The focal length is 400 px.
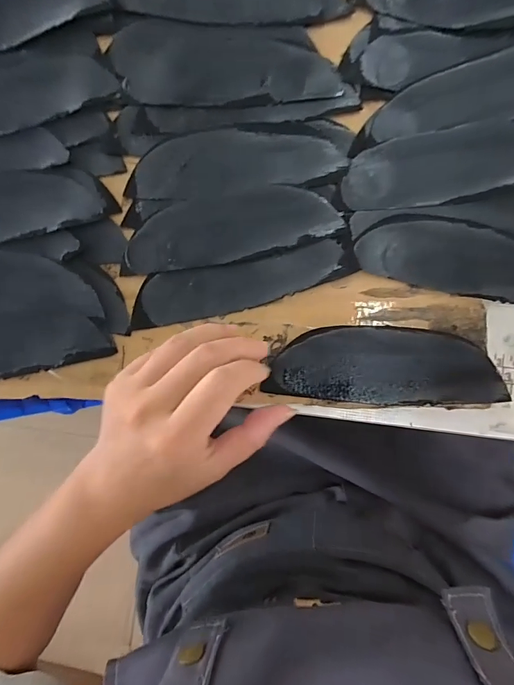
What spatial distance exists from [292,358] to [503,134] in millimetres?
196

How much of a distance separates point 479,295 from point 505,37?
163 millimetres

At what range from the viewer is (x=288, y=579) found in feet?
1.057

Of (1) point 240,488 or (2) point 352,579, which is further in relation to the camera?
(1) point 240,488

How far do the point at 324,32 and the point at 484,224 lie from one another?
0.169 meters

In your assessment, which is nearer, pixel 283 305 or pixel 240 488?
pixel 283 305

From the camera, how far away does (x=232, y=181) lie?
0.275 meters

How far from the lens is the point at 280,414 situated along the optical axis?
0.232 meters

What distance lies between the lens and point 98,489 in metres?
0.225

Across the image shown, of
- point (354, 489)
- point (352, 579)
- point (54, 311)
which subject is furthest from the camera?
point (354, 489)

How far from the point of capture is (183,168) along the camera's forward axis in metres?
0.276

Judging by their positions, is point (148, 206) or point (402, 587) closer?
point (148, 206)

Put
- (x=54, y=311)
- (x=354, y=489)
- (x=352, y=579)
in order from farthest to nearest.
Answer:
(x=354, y=489), (x=352, y=579), (x=54, y=311)

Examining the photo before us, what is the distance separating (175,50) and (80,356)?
218 millimetres

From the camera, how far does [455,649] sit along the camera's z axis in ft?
0.775

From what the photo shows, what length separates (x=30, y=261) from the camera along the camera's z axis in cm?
27.1

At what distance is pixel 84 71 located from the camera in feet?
0.923

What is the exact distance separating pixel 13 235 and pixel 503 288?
32.8cm

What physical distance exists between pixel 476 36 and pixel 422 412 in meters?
0.244

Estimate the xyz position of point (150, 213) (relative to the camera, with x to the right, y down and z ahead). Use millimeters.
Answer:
(-73, -88, 277)

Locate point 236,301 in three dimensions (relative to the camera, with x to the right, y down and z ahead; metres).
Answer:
(-0.014, -0.027, 0.272)

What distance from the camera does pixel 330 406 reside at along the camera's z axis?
0.269 m

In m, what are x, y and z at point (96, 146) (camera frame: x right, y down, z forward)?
(-0.112, -0.135, 0.281)
